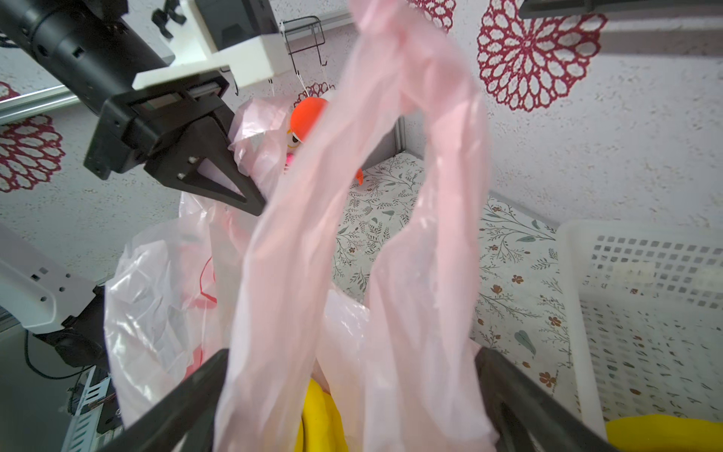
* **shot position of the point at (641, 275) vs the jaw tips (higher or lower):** higher
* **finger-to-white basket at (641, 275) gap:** 448 mm
